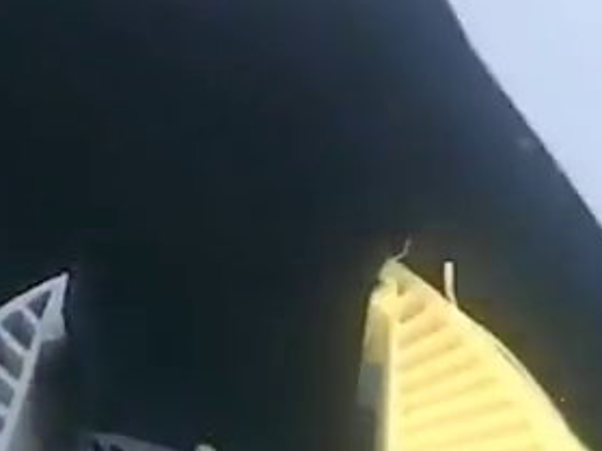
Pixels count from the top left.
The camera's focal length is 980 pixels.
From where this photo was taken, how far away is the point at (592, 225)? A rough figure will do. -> 68 centimeters
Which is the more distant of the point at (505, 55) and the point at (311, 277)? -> the point at (505, 55)
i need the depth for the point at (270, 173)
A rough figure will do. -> 49 centimeters
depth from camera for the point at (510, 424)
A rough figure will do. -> 10 centimeters
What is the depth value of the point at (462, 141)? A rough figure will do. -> 65 centimeters
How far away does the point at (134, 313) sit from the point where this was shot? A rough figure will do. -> 38 centimeters
